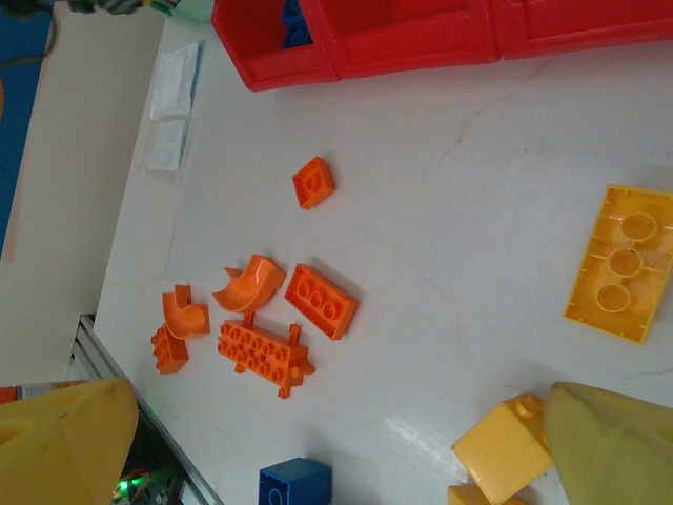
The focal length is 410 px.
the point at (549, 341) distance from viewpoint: 21.1 centimeters
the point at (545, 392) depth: 21.0 centimeters
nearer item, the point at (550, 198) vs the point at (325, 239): the point at (550, 198)
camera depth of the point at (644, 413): 7.4 centimeters
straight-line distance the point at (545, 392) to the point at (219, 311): 30.9 centimeters
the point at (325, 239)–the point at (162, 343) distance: 24.1 centimeters
